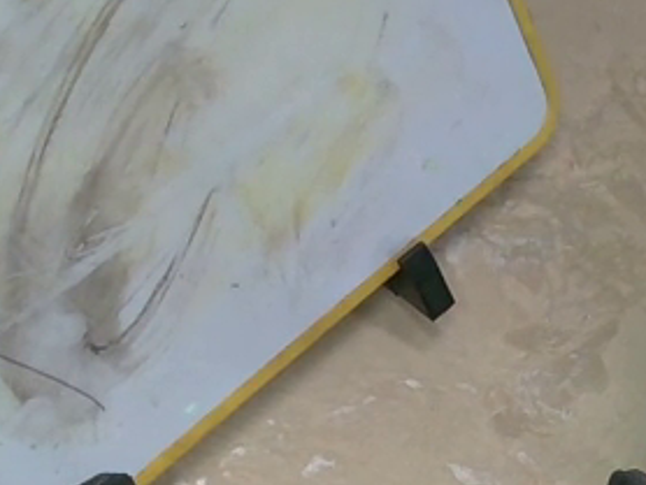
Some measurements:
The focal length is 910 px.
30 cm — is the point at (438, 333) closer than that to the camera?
no
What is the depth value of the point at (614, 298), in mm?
The depth is 391 mm.
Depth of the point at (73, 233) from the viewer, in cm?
I'd estimate 29.8 cm.
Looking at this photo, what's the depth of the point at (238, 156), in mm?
Close to 321 mm.
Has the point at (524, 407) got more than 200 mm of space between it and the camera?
yes
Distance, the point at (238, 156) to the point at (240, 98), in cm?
Straight line: 2.0 cm.
